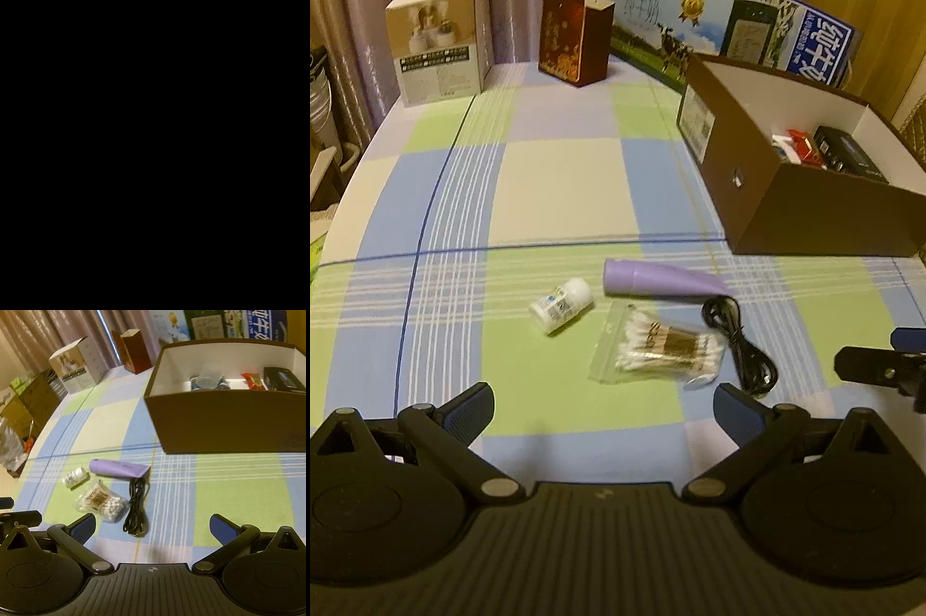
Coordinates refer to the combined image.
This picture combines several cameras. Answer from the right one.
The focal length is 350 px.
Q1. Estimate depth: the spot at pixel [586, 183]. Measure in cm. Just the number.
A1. 37

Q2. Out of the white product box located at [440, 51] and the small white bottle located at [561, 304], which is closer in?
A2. small white bottle

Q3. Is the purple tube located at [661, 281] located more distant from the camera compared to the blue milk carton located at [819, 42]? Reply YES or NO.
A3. NO

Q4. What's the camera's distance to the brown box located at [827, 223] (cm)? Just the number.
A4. 31

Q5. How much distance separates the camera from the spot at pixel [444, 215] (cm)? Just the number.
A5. 33

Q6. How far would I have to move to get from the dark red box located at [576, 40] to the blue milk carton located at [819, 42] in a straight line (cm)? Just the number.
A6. 42

